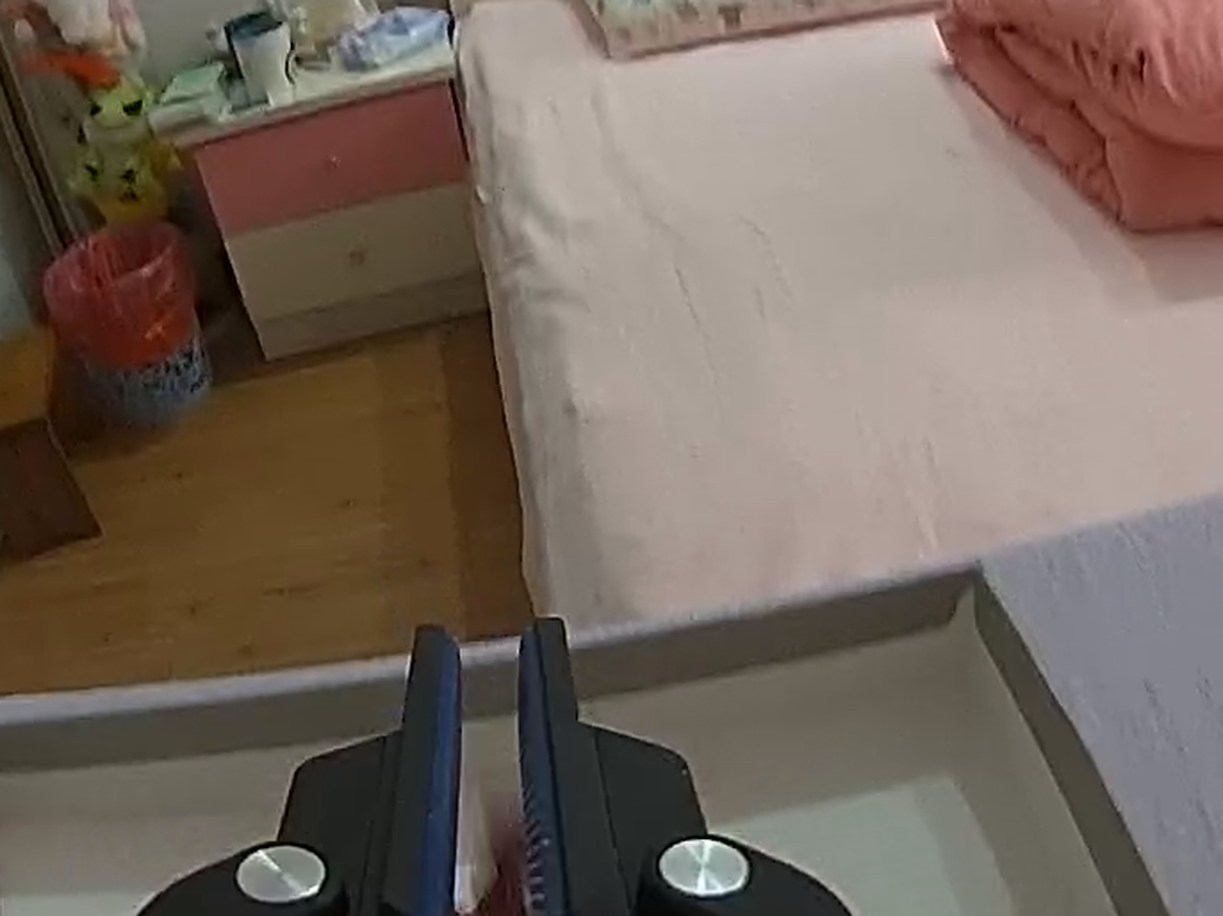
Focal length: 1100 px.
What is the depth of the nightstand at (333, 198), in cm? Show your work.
Physical span ≈ 47.1 cm
Opposite edges: (303, 72), (367, 335)
Span in pixels = √((367 − 303)² + (335 − 72)²) = 271 px
Distance = focal length × physical span ÷ span in pixels = 1100 × 47.1 ÷ 271 = 191.2 cm
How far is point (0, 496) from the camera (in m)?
1.57
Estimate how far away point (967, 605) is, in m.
0.21
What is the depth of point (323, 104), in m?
1.72
